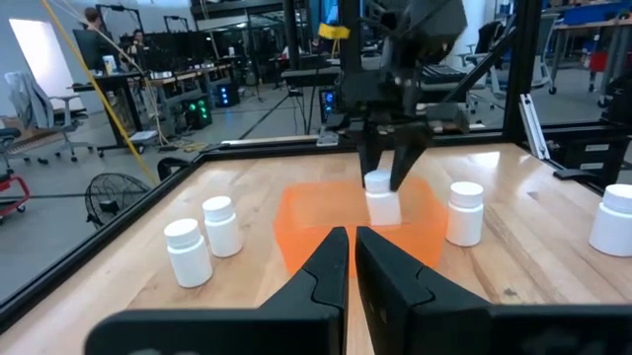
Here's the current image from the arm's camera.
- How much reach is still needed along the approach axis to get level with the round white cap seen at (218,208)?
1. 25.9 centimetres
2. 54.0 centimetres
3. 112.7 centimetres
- 1.
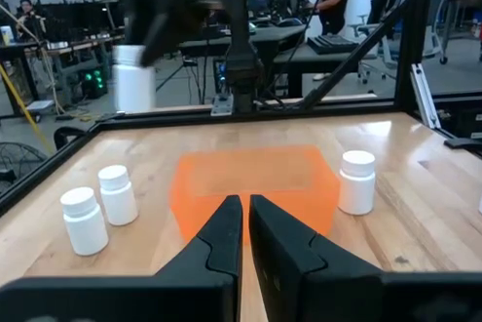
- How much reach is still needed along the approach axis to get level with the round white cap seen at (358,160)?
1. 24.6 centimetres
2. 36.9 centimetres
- 1.
